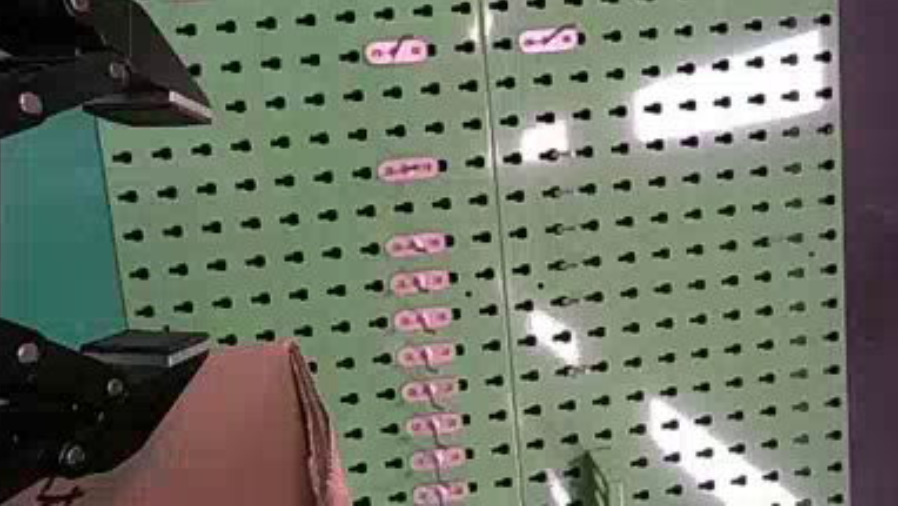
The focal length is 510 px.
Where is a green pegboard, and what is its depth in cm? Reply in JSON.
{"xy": [633, 198], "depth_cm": 67.5}
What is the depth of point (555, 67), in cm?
65.1
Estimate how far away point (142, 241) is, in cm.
63.3
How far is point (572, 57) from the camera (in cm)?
65.2
